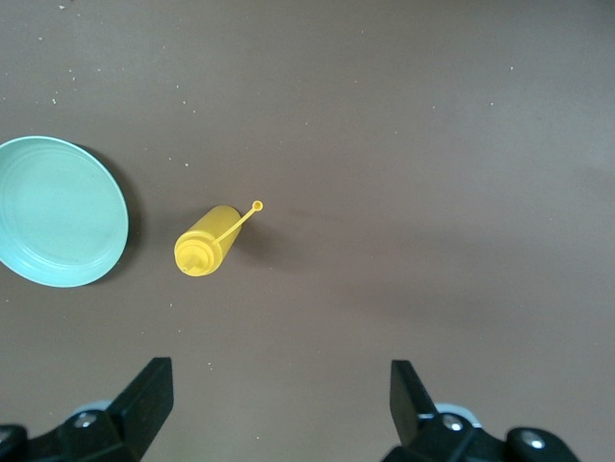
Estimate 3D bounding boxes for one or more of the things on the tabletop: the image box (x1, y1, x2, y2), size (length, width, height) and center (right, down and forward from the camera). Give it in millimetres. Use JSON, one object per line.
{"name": "yellow squeeze bottle", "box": [174, 201, 263, 276], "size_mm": [70, 46, 153], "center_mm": [-95, -7, 425]}

